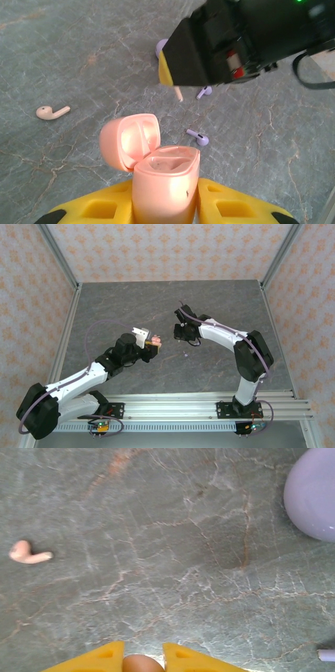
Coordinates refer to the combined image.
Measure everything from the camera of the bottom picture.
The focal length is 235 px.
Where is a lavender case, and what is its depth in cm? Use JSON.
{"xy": [314, 494], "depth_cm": 10.5}
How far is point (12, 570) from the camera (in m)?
0.192
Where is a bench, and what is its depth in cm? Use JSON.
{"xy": [161, 512], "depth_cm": 14.8}
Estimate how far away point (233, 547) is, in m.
0.137
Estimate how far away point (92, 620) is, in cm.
17.3
